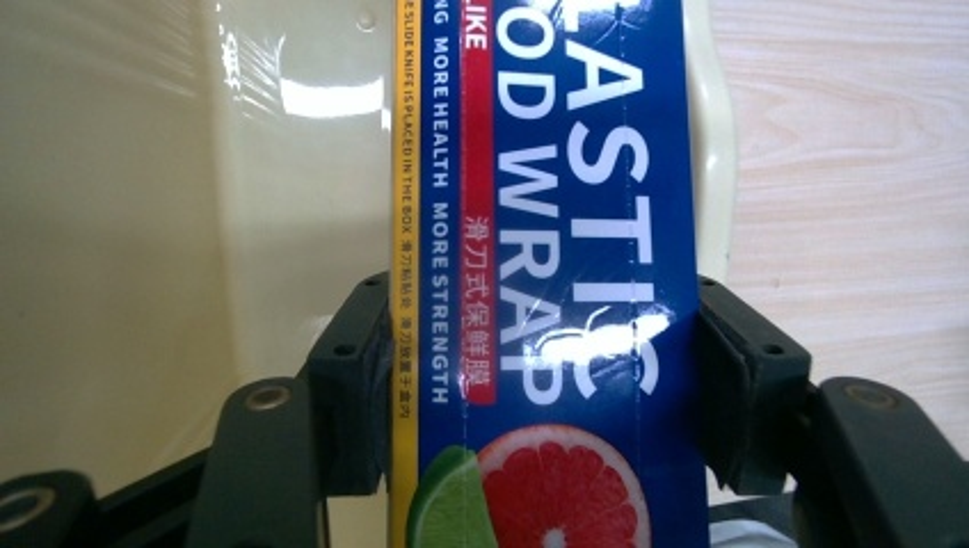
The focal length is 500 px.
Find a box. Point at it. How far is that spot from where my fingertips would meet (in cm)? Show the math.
Where the fingertips would meet: at (527, 307), depth ≈ 11.4 cm
Box: at (542, 291), depth ≈ 8.4 cm
Ahead = object depth − fingertip depth = 8.4 − 11.4 = -3.0 cm
Right of the fingertips ≈ 0.0 cm
Down from the fingertips ≈ -0.5 cm
Distance = √(ahead² + right² + down²) = √((-3.0)² + 0.0² + (-0.5)²) = 3.0 cm
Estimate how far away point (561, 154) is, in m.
0.088
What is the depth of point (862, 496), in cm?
5.2
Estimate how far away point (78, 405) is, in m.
0.130
